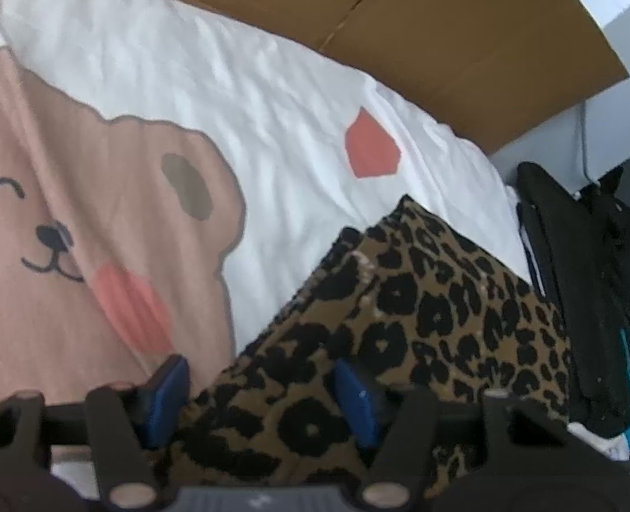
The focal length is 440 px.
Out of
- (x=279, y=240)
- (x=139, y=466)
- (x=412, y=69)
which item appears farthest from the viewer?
(x=412, y=69)

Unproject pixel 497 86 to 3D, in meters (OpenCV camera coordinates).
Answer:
(0.183, -0.165, 0.374)

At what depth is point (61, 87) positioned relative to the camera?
0.151 meters

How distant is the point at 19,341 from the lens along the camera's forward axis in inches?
4.31

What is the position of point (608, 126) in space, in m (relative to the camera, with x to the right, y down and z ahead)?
(0.353, -0.155, 0.410)

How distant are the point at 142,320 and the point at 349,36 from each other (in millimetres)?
312

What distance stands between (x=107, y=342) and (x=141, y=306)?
0.75 inches

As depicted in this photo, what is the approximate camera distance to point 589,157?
445mm

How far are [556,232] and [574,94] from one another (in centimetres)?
14.3

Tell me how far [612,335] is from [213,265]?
1.460 feet

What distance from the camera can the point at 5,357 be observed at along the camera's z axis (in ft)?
0.347

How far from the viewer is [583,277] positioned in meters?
0.385

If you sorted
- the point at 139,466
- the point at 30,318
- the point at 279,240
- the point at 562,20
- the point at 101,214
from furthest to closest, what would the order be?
1. the point at 562,20
2. the point at 279,240
3. the point at 101,214
4. the point at 30,318
5. the point at 139,466

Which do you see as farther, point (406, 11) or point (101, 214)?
point (406, 11)

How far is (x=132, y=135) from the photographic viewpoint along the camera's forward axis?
0.544 feet

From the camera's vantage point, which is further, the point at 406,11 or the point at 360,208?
the point at 406,11

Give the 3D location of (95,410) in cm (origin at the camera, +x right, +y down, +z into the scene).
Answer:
(-4.7, 3.4, 8.1)

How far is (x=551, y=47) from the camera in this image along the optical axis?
321mm

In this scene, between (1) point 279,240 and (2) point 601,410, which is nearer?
(1) point 279,240

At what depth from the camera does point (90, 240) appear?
0.438ft

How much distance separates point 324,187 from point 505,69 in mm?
258

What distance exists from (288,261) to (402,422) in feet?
0.389

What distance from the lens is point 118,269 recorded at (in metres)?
0.140
